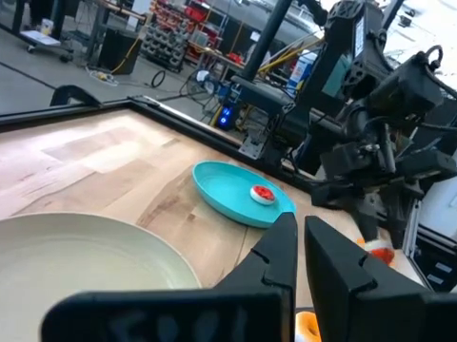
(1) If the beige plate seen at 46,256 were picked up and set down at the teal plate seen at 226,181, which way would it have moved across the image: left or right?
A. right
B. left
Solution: A
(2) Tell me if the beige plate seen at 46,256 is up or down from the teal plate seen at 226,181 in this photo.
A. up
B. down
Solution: B
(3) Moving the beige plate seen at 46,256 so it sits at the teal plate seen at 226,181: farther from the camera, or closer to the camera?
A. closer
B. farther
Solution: B
